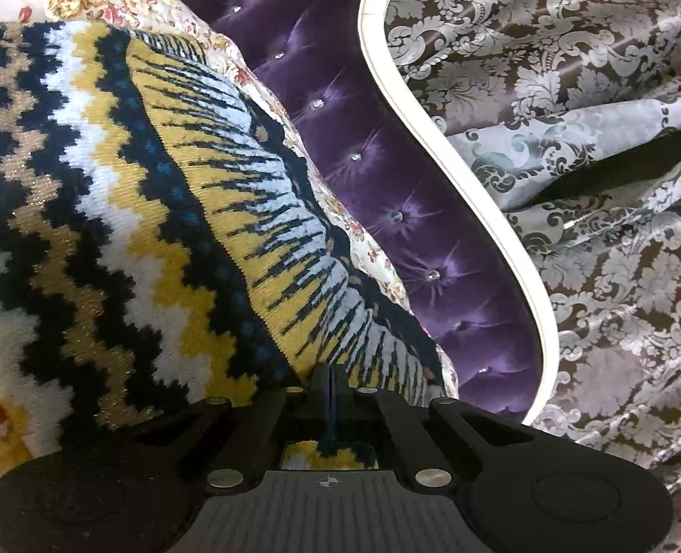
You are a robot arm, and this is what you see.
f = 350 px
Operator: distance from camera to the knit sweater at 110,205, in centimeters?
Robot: 9.1
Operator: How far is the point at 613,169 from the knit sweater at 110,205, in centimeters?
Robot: 63.9
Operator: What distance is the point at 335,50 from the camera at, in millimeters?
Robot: 417
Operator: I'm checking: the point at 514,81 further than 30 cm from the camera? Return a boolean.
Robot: true
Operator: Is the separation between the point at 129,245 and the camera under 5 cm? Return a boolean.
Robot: false
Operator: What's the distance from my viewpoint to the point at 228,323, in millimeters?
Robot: 123
